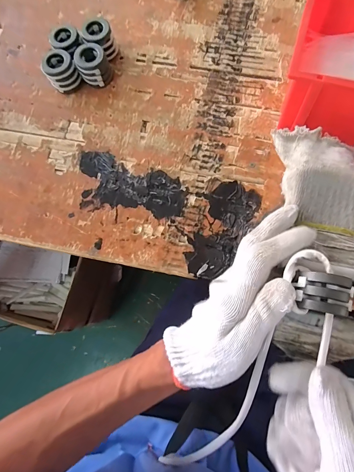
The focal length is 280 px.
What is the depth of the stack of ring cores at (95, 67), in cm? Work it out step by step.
Opposite edges: (82, 43), (104, 87)
Actual span ≈ 7.5 cm
Apparent span = √((104 - 82)² + (87 - 43)²) = 49 px
Distance = focal length · actual span / apparent span = 280 · 7.5 / 49 = 42.9 cm
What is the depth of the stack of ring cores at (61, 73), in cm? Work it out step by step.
Opposite edges: (48, 50), (76, 89)
Actual span ≈ 7.3 cm
Apparent span = √((76 - 48)² + (89 - 50)²) = 48 px
Distance = focal length · actual span / apparent span = 280 · 7.3 / 48 = 42.6 cm
